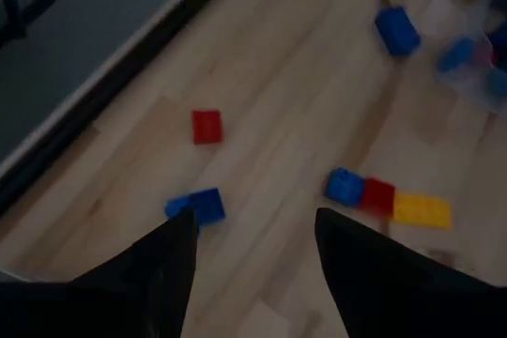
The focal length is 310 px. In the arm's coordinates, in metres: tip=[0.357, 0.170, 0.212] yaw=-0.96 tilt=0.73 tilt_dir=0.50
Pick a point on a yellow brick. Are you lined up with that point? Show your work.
Yellow brick: at (422, 210)
Spot straight below the gripper: (223, 268)
Offset right in the image ≈ 0.211 m
Offset up in the image ≈ 0.059 m
Image right, in the arm's axes = (cos(yaw), sin(yaw)) = (cos(-0.96), sin(-0.96)) = (0.574, -0.819)
Image up, in the arm's axes = (-sin(yaw), cos(yaw)) = (0.819, 0.574)
Move = offset right × image right + offset up × image up = 0.211 × (0.574, -0.819) + 0.059 × (0.819, 0.574) = (0.169, -0.139) m
New position = tip + move = (0.357, 0.170) + (0.169, -0.139) = (0.526, 0.031) m
Length of the move = √(0.169² + (-0.139)²) = 0.219 m
Lined up (within 0.02 m)? 0.219 ≥ 0.02, so no
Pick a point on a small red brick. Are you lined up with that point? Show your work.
Small red brick: at (207, 117)
Spot straight below the gripper: (223, 268)
Offset right in the image ≈ -0.022 m
Offset up in the image ≈ 0.153 m
Image right, in the arm's axes = (cos(yaw), sin(yaw)) = (cos(-0.96), sin(-0.96)) = (0.574, -0.819)
Image up, in the arm's axes = (-sin(yaw), cos(yaw)) = (0.819, 0.574)
Move = offset right × image right + offset up × image up = -0.022 × (0.574, -0.819) + 0.153 × (0.819, 0.574) = (0.113, 0.106) m
New position = tip + move = (0.357, 0.170) + (0.113, 0.106) = (0.470, 0.276) m
Length of the move = √(0.113² + 0.106²) = 0.155 m
Lined up (within 0.02 m)? 0.155 ≥ 0.02, so no
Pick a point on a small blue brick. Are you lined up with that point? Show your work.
Small blue brick: at (345, 189)
Spot straight below the gripper: (223, 268)
Offset right in the image ≈ 0.126 m
Offset up in the image ≈ 0.079 m
Image right, in the arm's axes = (cos(yaw), sin(yaw)) = (cos(-0.96), sin(-0.96)) = (0.574, -0.819)
Image up, in the arm's axes = (-sin(yaw), cos(yaw)) = (0.819, 0.574)
Move = offset right × image right + offset up × image up = 0.126 × (0.574, -0.819) + 0.079 × (0.819, 0.574) = (0.137, -0.058) m
New position = tip + move = (0.357, 0.170) + (0.137, -0.058) = (0.494, 0.112) m
Length of the move = √(0.137² + (-0.058)²) = 0.149 m
Lined up (within 0.02 m)? 0.149 ≥ 0.02, so no
